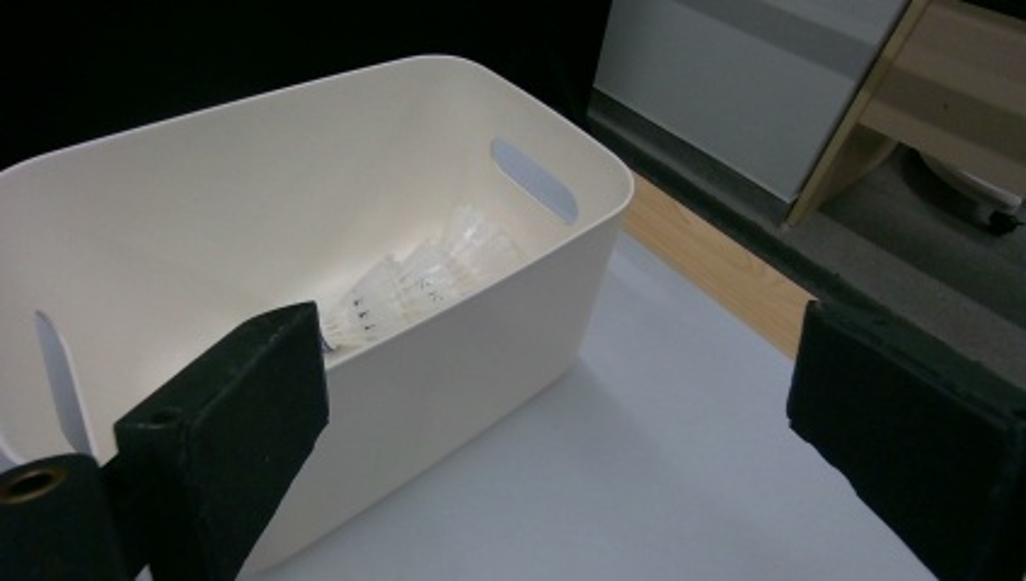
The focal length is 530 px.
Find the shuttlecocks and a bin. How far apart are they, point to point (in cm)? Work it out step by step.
Shuttlecocks: pixel (417, 282), depth ≈ 32.8 cm
Bin: pixel (533, 291), depth ≈ 22.9 cm
Difference across the image ≈ 6.8 cm
Depth difference = 32.8 - 22.9 = 9.9 cm
Total distance = √(difference across the image² + depth difference²) = √(6.8² + 9.9²) = 12.0 cm
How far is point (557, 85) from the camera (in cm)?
144.6
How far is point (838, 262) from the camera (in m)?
1.341
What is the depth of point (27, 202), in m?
0.235
